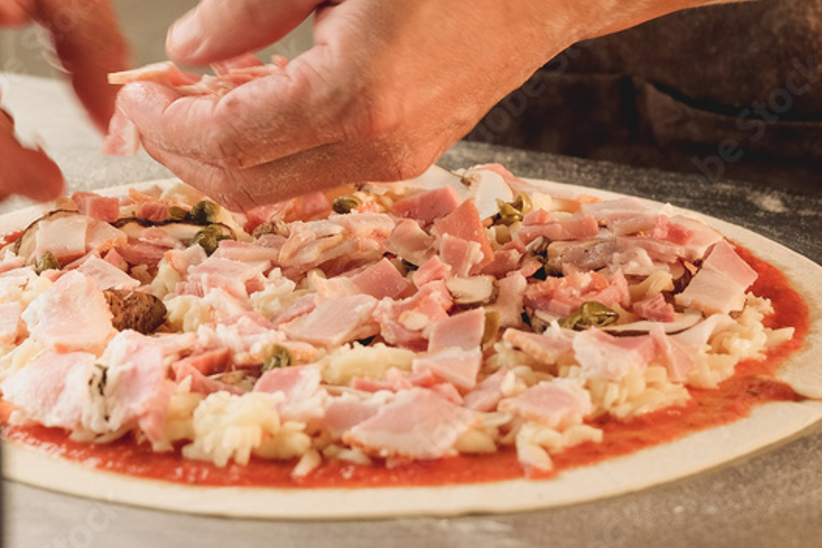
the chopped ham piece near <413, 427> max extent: 0.04 metres.
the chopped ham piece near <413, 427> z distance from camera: 0.62 metres.
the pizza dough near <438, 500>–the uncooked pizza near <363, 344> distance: 0.09 metres.
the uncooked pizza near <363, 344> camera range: 0.68 metres.
